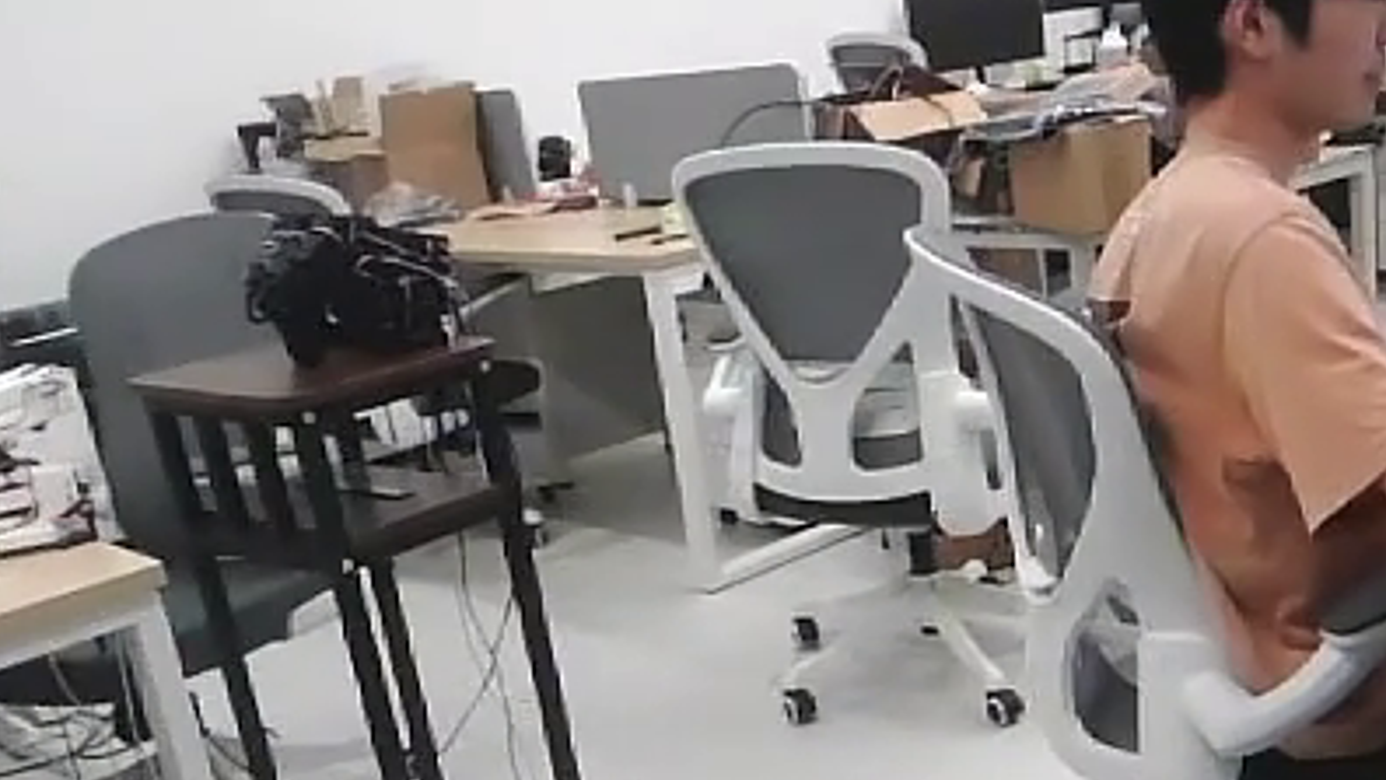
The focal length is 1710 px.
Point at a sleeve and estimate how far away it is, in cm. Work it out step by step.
Pixel: (1345, 407)
Edges: (1240, 255), (1384, 474)
Size in the image = √((1384 - 1240)² + (474 - 255)²) = 262 px
Actual size ≈ 21.4 cm
Distance from the camera = focal length · actual size / size in the image = 1710 · 21.4 / 262 = 139.7 cm
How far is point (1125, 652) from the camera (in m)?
1.738
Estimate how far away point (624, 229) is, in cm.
404.5
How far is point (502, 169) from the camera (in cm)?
493.4
